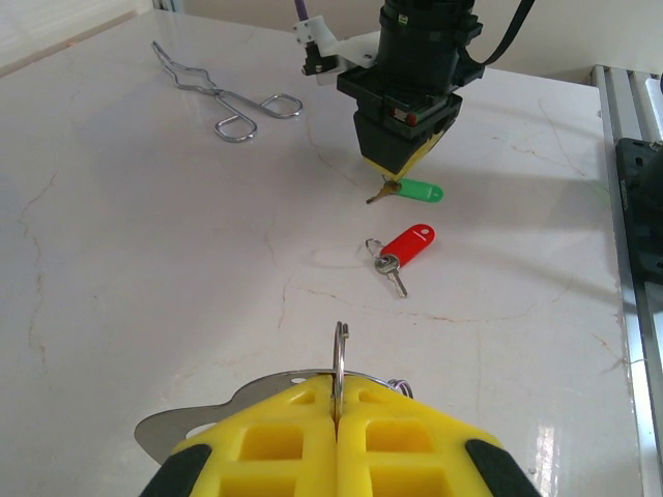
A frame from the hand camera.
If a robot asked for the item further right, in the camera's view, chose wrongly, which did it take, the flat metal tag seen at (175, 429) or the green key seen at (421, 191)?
the flat metal tag
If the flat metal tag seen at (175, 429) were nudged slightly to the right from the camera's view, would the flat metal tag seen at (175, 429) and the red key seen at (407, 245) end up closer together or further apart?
closer together
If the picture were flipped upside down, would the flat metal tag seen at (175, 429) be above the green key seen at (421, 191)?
yes
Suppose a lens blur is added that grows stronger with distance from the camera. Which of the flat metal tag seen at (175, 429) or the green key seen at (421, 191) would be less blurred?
the flat metal tag
